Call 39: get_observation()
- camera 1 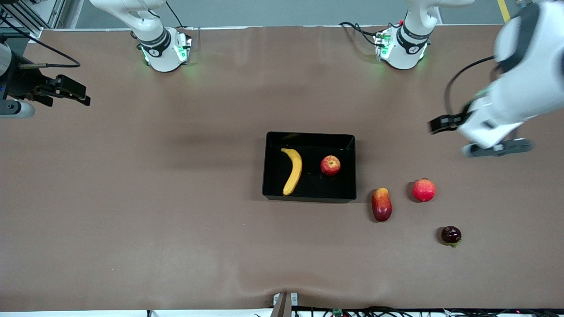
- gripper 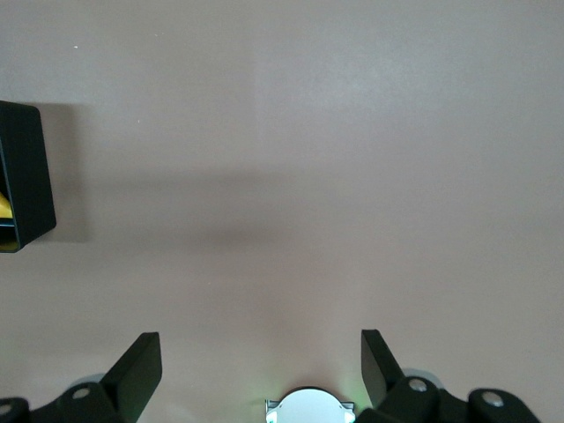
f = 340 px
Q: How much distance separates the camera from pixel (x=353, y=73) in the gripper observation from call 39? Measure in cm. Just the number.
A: 55.0
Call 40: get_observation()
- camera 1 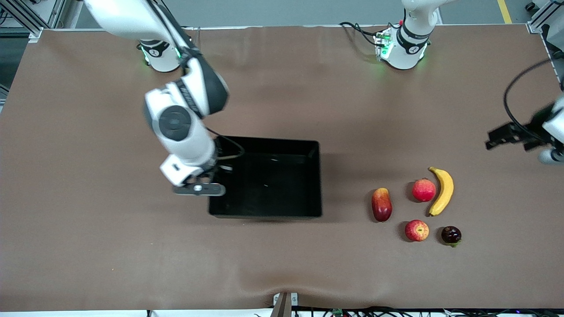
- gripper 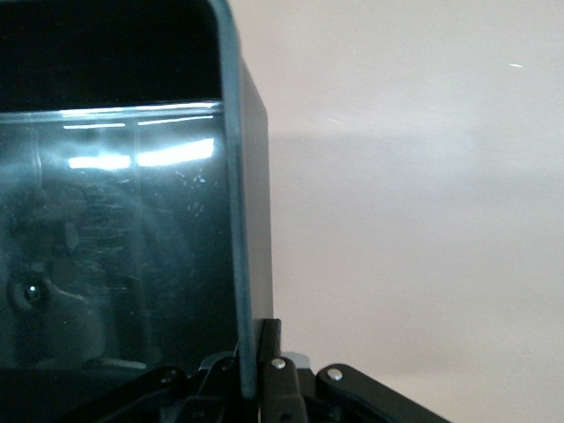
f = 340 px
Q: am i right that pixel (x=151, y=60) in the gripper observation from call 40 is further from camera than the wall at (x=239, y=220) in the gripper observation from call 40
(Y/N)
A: Y
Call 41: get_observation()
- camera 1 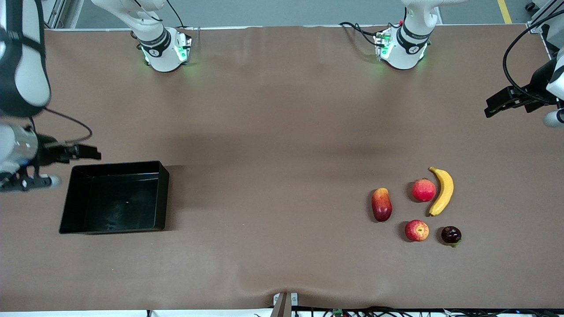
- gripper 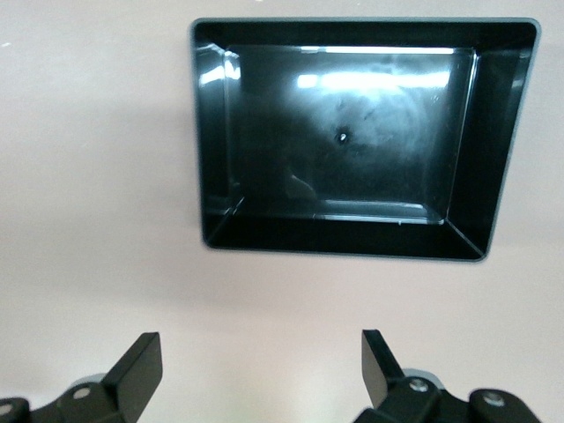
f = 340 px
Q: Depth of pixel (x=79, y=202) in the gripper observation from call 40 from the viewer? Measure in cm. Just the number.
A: 19.5
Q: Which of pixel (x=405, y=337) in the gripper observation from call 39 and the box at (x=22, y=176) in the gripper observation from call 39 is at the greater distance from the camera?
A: pixel (x=405, y=337) in the gripper observation from call 39
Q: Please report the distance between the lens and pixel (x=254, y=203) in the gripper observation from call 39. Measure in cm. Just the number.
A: 61.6
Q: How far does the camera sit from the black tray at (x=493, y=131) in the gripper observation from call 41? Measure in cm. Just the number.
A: 36.8
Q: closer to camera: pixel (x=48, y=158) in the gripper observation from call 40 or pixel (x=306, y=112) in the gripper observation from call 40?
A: pixel (x=48, y=158) in the gripper observation from call 40
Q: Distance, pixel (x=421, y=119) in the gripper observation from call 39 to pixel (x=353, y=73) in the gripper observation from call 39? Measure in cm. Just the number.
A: 13.6
